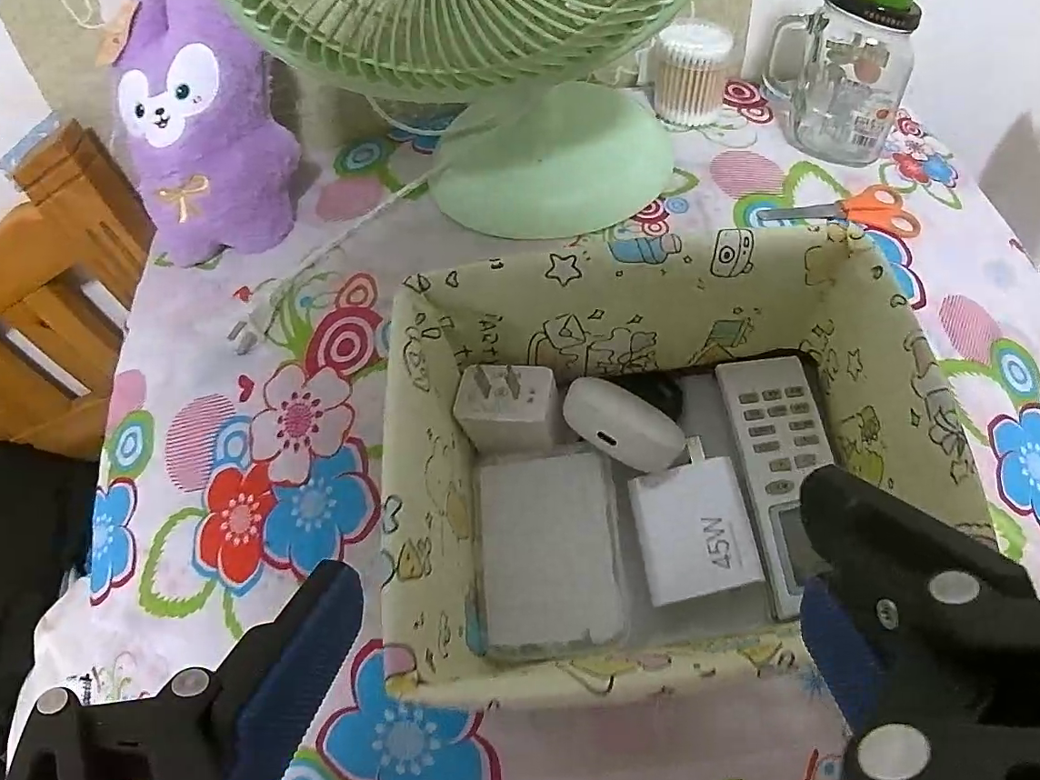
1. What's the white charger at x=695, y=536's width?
Around 5 cm
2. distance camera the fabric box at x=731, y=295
Around 22 cm
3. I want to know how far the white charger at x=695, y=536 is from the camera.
Around 21 cm
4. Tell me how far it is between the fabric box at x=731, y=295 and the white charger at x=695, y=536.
Around 10 cm
